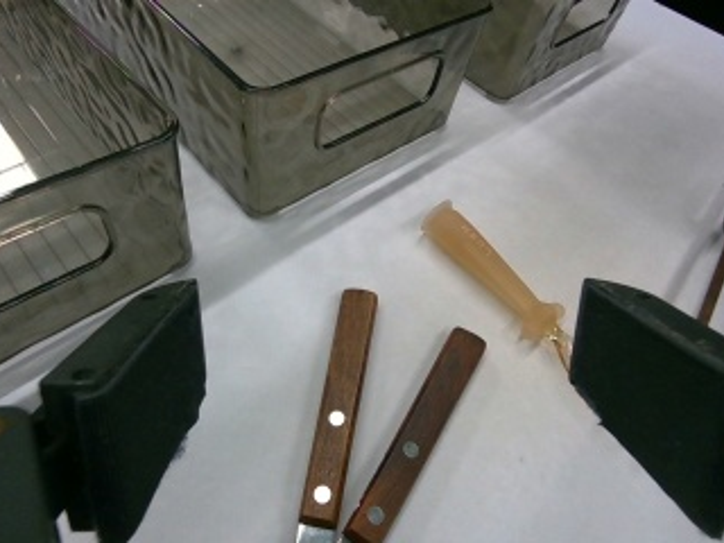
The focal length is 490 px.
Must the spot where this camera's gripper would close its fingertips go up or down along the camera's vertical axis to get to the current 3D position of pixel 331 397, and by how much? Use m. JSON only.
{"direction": "down", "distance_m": 0.041}

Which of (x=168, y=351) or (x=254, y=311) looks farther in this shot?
(x=254, y=311)

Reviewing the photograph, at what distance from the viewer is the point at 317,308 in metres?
0.22

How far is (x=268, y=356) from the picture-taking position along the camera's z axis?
206 mm

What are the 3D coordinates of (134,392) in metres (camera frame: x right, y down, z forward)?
(-0.032, 0.017, 0.068)

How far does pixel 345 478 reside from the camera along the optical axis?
0.574ft

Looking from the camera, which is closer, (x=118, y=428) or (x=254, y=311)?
(x=118, y=428)

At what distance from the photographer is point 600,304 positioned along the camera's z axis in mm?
88

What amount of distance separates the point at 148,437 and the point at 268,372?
0.428ft

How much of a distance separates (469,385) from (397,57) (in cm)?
15.1

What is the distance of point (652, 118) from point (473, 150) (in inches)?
6.12

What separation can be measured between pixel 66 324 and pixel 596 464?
8.72 inches

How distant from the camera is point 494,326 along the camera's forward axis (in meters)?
0.23

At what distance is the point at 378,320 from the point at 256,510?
0.306 feet

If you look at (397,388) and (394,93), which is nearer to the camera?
(397,388)

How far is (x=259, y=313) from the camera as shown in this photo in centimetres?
21.7

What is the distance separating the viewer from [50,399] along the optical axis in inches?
2.43

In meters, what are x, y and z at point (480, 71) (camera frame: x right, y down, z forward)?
(0.081, -0.136, 0.335)

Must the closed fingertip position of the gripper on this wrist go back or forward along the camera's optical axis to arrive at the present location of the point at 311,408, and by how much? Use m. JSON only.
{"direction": "forward", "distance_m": 0.082}

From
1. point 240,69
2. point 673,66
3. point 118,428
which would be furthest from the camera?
point 673,66

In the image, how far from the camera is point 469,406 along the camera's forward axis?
20.7cm

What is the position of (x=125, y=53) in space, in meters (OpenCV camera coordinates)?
(-0.129, -0.119, 0.264)

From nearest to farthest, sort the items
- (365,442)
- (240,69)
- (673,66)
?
(365,442)
(240,69)
(673,66)

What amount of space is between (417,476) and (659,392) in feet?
0.40

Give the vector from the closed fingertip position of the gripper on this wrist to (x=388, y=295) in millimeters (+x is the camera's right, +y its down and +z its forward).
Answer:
(5, 4, 119)

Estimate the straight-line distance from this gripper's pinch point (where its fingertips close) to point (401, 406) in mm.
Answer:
101

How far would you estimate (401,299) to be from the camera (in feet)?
0.77
